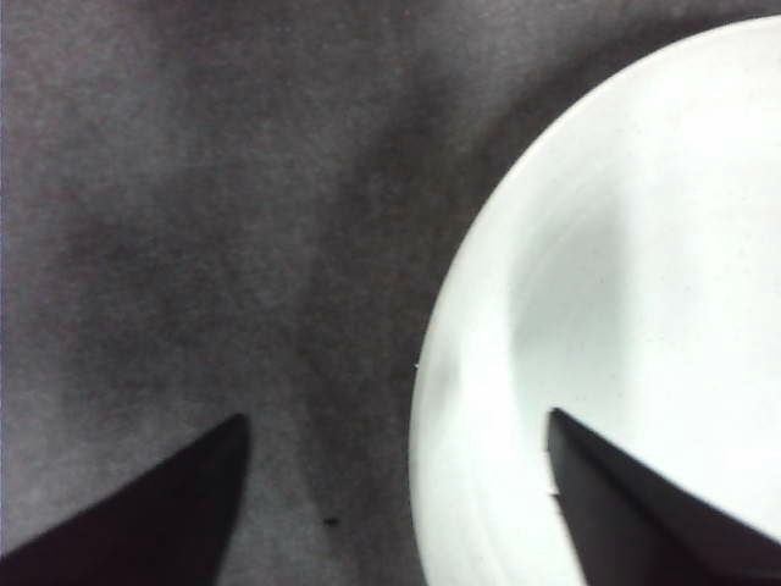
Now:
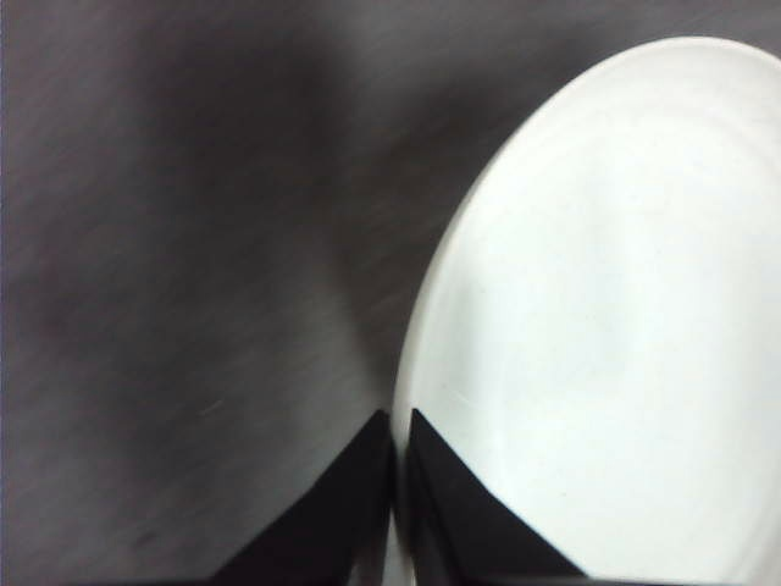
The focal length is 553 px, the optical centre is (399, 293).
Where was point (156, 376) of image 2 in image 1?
[349, 320]
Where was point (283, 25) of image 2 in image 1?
out of view
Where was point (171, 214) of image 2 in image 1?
[378, 100]
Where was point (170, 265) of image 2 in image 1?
[373, 172]
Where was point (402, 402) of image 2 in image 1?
moved
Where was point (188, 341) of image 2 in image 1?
[390, 276]
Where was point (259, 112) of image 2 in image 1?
out of view
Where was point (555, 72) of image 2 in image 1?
out of view
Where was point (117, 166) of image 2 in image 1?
[312, 26]
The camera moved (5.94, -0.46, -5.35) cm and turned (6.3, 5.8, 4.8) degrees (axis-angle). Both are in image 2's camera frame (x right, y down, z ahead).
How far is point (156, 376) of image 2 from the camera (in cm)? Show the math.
Same point in image 1: (349, 320)
Lens distortion: small
Without the rotation = (349, 320) rotated by (-6.3, -5.8, -4.8) degrees = (296, 389)
Parallax in x = 296 - 156 = 140 px
Pixels from centre = 296 - 399 = -103 px
Depth = (focal length · move right - pixels from centre · move ahead) / parallax = (553 · 5.94 - (-103) · (-5.35)) / 140 = (3284.82 - 551.05) / 140 = 2733.77 / 140 = 19.5 cm
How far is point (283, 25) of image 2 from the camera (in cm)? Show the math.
Same point in image 1: out of view, so can't triangulate
Depth by eye ≈ 21.8 cm
